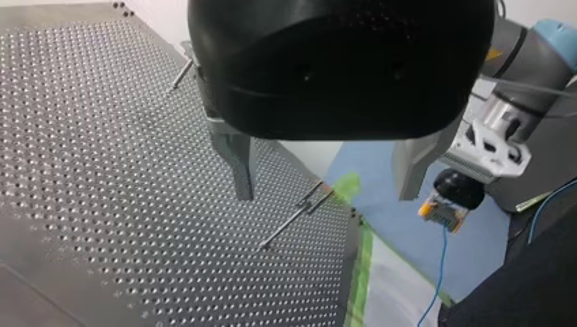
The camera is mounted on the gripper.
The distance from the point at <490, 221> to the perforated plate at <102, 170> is 1.284 m.
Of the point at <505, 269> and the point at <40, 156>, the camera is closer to the point at <40, 156>.
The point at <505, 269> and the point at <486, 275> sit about 0.274 m from each other.
